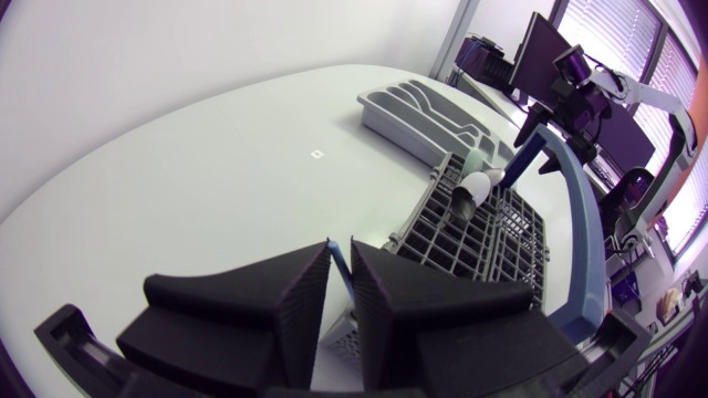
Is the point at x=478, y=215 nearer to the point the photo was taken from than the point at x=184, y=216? yes
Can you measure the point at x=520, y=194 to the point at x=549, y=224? 10.6 centimetres
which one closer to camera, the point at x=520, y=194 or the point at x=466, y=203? the point at x=466, y=203
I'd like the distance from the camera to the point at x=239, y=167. 33.0 centimetres
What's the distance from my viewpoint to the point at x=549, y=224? 42.3 centimetres
